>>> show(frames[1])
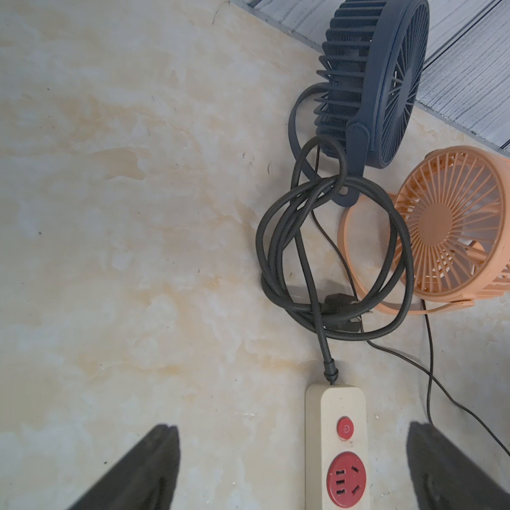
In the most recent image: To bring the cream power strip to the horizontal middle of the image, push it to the left.
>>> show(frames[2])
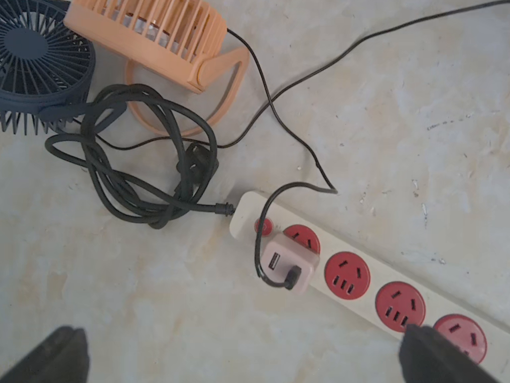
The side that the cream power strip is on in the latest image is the right.
